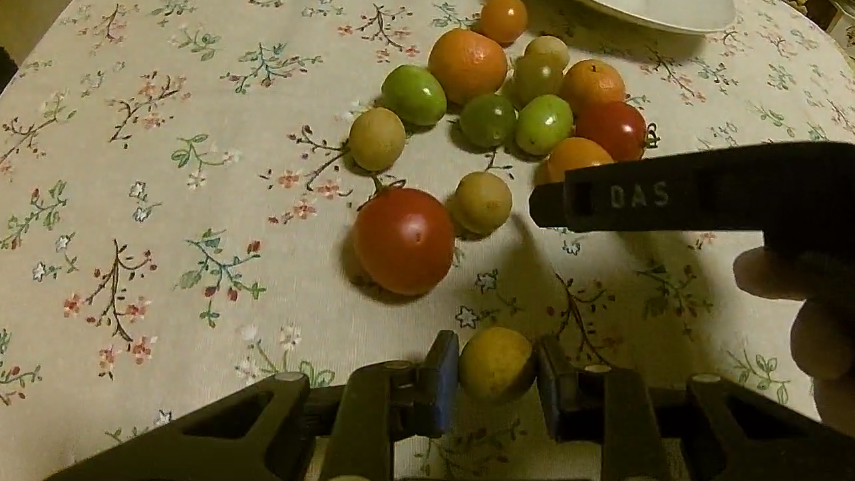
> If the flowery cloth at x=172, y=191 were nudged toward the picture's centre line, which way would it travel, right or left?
Right
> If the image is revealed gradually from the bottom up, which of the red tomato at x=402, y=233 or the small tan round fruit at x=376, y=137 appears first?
The red tomato
